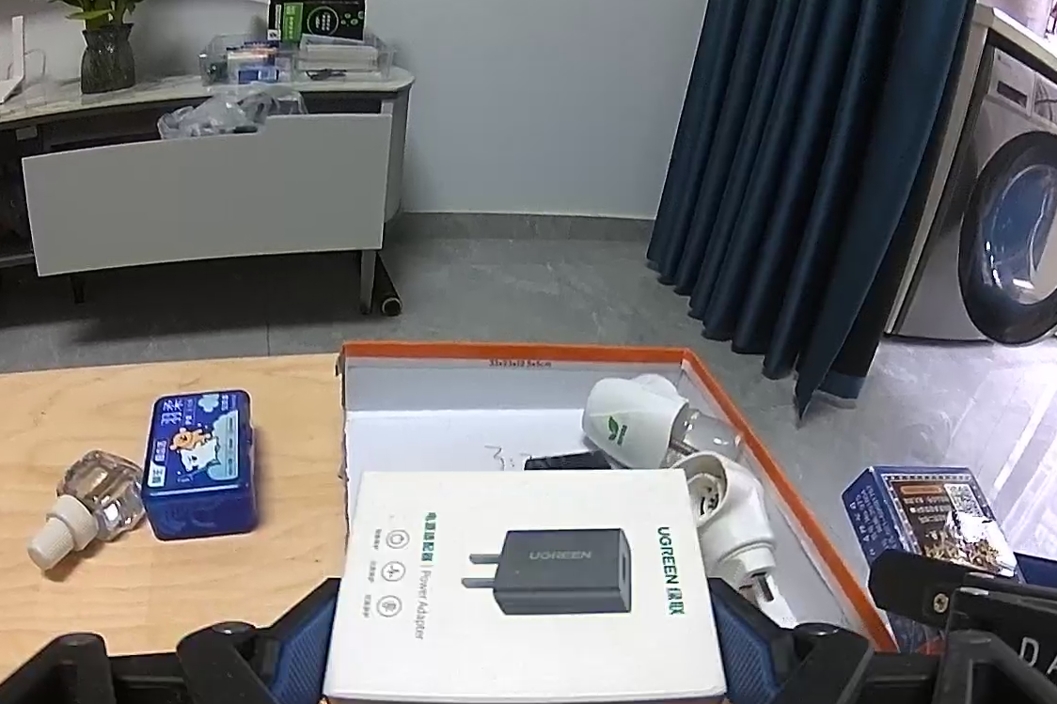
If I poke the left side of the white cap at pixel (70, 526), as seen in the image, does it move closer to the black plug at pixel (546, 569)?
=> yes
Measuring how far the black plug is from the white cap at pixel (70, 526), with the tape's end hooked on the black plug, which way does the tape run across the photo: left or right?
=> left
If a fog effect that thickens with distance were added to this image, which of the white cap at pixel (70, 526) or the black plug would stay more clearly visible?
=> the black plug
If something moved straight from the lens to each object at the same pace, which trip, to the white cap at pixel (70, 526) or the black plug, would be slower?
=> the white cap
